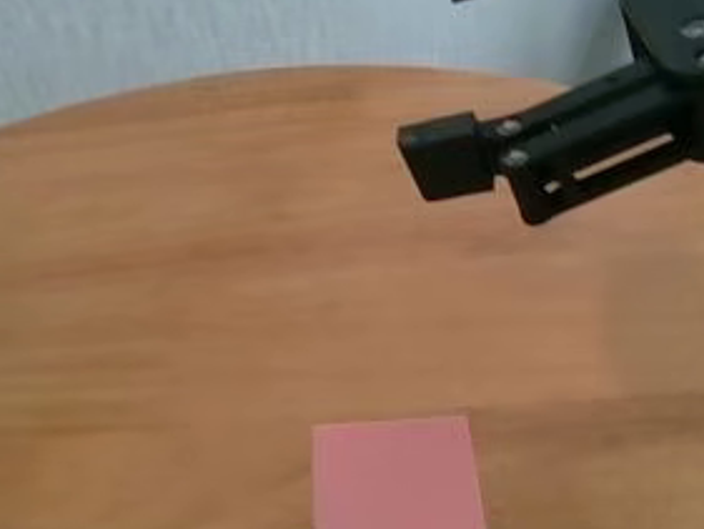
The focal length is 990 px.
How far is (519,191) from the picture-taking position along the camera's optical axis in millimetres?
210

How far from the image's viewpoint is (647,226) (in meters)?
0.384

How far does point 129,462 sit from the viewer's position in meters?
0.330

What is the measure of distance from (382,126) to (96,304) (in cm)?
15.5

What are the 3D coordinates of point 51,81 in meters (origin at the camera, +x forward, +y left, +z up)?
(0.607, 0.184, 0.111)

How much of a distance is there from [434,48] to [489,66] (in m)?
0.165

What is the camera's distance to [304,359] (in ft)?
1.165

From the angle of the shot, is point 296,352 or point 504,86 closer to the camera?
point 296,352

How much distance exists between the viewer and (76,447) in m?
0.338

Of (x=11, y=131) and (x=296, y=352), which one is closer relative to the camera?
(x=296, y=352)

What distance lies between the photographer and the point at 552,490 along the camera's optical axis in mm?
300

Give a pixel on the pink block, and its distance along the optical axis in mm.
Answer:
[402,515], 174 mm

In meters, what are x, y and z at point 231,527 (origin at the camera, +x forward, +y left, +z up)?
(0.305, 0.038, -0.083)

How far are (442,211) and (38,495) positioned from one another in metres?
0.191

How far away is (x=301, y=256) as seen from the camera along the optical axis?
39.8 centimetres

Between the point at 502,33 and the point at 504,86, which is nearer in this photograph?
the point at 504,86

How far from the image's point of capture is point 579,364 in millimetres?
336

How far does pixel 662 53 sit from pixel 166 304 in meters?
0.236
